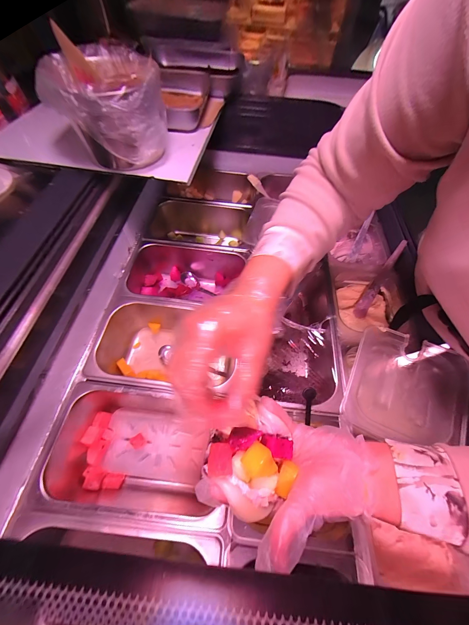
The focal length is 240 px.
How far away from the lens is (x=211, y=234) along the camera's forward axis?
26.64 inches

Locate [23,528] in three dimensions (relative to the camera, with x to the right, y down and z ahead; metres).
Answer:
(-0.258, 0.263, 0.287)

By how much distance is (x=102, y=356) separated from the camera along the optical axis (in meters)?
0.402

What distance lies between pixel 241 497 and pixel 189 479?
0.199 meters

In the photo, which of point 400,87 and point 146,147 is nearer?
point 400,87

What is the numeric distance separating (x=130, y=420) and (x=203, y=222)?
0.521m

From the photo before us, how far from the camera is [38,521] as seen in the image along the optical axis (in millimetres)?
292

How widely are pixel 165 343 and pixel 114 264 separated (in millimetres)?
198

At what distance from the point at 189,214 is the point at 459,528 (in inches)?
27.70

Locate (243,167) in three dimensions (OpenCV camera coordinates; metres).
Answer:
(0.028, -0.435, 0.704)

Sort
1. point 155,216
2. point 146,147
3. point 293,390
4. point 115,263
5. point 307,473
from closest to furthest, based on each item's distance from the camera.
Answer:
point 307,473
point 146,147
point 293,390
point 115,263
point 155,216

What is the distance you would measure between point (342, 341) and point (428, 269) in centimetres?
19.3

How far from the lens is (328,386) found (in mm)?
444

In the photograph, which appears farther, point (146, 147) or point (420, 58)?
point (146, 147)

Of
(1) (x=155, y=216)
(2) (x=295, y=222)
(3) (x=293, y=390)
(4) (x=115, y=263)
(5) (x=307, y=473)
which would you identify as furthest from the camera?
(1) (x=155, y=216)

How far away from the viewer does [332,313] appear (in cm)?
57.6

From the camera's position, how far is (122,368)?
460mm

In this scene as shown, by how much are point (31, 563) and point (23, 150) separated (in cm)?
74.3

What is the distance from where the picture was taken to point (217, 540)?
29.4cm

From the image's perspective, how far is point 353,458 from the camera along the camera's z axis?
0.234 meters

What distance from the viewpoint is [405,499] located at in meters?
0.217

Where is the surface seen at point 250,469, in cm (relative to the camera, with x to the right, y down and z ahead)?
(1.5, 14.8, 22.1)

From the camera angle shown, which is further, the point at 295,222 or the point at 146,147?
the point at 146,147
